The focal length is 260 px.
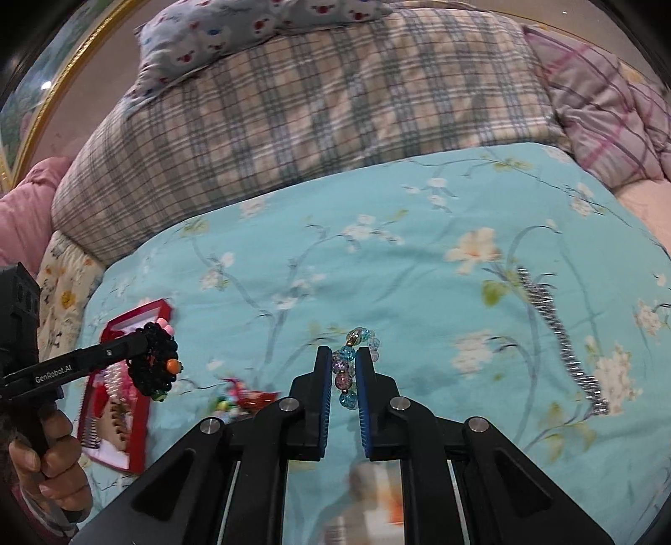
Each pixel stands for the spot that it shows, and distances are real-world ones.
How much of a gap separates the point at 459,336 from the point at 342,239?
0.606 feet

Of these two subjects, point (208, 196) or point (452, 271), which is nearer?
point (452, 271)

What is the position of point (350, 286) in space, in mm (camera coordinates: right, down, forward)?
(11, -2, 267)

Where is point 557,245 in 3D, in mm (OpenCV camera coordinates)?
(235, -45, 204)

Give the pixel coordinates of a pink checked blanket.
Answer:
(608, 101)

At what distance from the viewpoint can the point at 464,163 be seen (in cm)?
33.8

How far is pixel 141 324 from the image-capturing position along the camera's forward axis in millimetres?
373

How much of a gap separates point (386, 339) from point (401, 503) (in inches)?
5.30

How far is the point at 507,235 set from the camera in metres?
0.235

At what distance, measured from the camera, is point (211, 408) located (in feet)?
0.807

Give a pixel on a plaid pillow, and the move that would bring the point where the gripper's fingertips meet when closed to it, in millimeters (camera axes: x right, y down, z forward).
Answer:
[327, 109], offset (-24, -351, 250)

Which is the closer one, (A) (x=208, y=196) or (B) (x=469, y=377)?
(B) (x=469, y=377)

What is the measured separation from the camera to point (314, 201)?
1.282ft

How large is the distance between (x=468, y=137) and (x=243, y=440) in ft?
1.754

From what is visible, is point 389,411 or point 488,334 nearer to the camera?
point 389,411

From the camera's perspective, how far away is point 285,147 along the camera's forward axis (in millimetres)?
411

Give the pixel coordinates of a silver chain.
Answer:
(557, 331)

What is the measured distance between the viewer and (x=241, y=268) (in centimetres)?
37.1

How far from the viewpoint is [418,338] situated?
0.671 feet

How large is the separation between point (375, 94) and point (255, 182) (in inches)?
10.86
